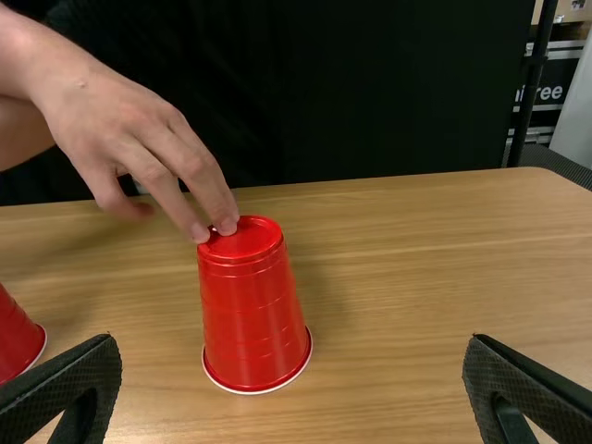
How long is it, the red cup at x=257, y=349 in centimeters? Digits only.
13.7

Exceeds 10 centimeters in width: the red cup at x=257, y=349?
no

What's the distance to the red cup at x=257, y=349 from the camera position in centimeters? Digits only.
26.2

